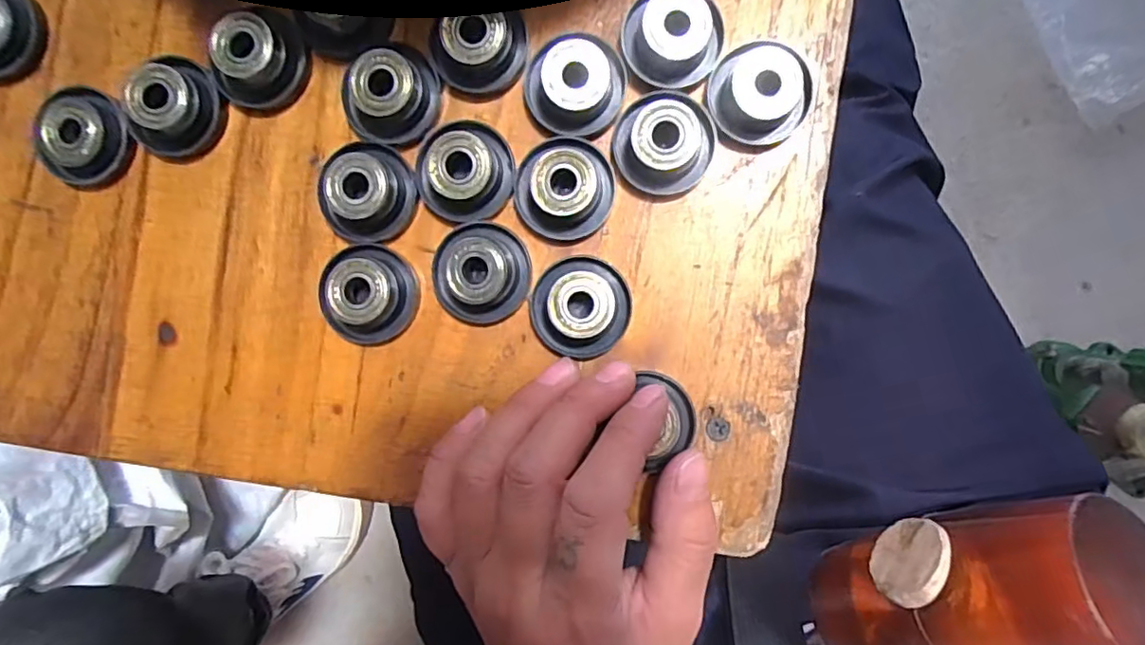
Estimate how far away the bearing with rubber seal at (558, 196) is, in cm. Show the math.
Opposite edges: (562, 137), (562, 242)
Real size: about 3.4 cm
Size in the image = 242 - 137 = 105 px
Focal length: about 580 px
Distance from the camera = focal length * real size / size in the image = 580 * 3.4 / 105 = 18.8 cm
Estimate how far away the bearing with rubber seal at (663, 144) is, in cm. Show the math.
Opposite edges: (663, 91), (663, 197)
Real size: about 3.4 cm
Size in the image = 197 - 91 = 106 px
Distance from the camera = focal length * real size / size in the image = 580 * 3.4 / 106 = 18.6 cm
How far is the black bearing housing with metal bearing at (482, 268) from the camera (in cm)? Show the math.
Opposite edges: (482, 223), (482, 326)
Real size: about 3.4 cm
Size in the image = 326 - 223 = 103 px
Distance from the camera = focal length * real size / size in the image = 580 * 3.4 / 103 = 19.1 cm
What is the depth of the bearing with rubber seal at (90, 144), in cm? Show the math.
Opposite edges: (82, 86), (82, 189)
Real size: about 3.5 cm
Size in the image = 189 - 86 = 103 px
Distance from the camera = focal length * real size / size in the image = 580 * 3.5 / 103 = 19.7 cm
